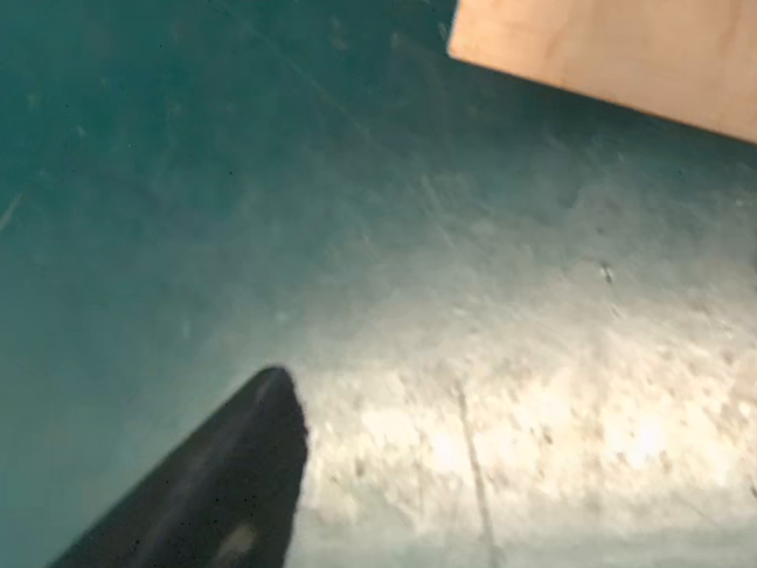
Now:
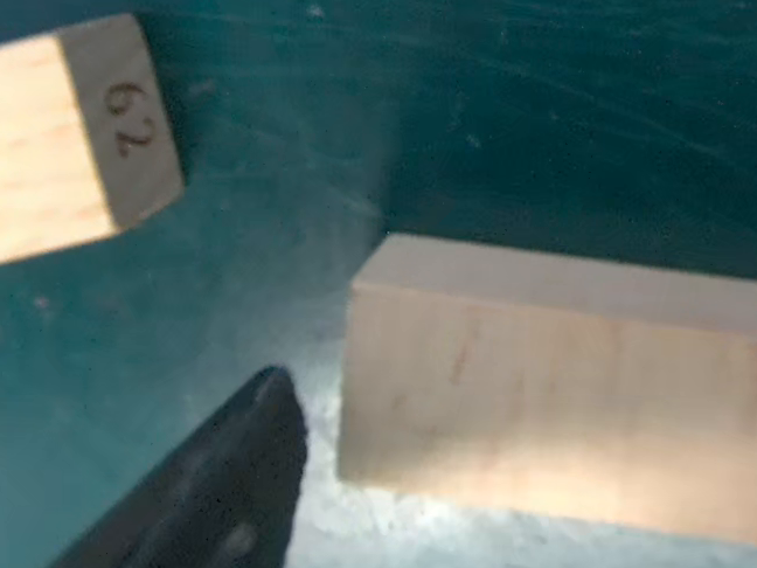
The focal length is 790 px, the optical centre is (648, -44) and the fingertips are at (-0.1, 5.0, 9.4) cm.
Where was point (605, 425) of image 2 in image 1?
[629, 36]
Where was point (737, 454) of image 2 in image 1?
[713, 66]
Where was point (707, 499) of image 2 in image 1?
[689, 95]
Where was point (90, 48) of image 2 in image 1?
out of view
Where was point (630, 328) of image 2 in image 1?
out of view
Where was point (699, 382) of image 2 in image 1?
[694, 14]
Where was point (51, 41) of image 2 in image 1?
out of view
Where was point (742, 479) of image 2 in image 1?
[714, 84]
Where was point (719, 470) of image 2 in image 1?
[699, 76]
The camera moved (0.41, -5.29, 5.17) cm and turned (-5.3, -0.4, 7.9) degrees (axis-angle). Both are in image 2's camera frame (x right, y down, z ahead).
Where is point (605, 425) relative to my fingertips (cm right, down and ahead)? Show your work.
Same point in image 1: (629, 36)
Lens distortion: small
With the camera's turn undone = (629, 36) rotated by (5.3, 0.4, -7.9) degrees = (641, -36)
Parallax in y = -36 - 425 = -461 px
Pixels from centre = -36 - (-44) = 8 px
Depth = (focal length * move down - pixels from centre * move ahead) / parallax = (790 * (-5.29) - 8 * 5.17) / (-461) = (-4179.1 - 41.36) / (-461) = -4220.46 / (-461) = 9.2 cm
Right of the camera ≈ -0.5 cm
Down from the camera ≈ 5.1 cm
Offset = (right, down, depth) - fingertips = (-0.5, 5.1, 9.2) - (-0.1, 5.0, 9.4) = (-0.4, 0.1, -0.2) cm
Would the fingertips close on that exact spot? yes
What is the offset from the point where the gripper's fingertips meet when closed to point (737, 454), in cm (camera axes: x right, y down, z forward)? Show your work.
Same point in image 1: (713, 66)
Lens distortion: small
With the camera's turn undone = (713, 66) rotated by (5.3, 0.4, -7.9) degrees = (727, -18)
Parallax in y = -18 - 454 = -472 px
Pixels from centre = -18 - (-44) = 26 px
Depth = (focal length * move down - pixels from centre * move ahead) / parallax = (790 * (-5.29) - 26 * 5.17) / (-472) = (-4179.1 - 134.42) / (-472) = -4313.52 / (-472) = 9.1 cm
Right of the camera ≈ 1.0 cm
Down from the camera ≈ 5.4 cm
Offset = (right, down, depth) - fingertips = (1.0, 5.4, 9.1) - (-0.1, 5.0, 9.4) = (1.1, 0.4, -0.3) cm
Would the fingertips close on that exact spot? yes
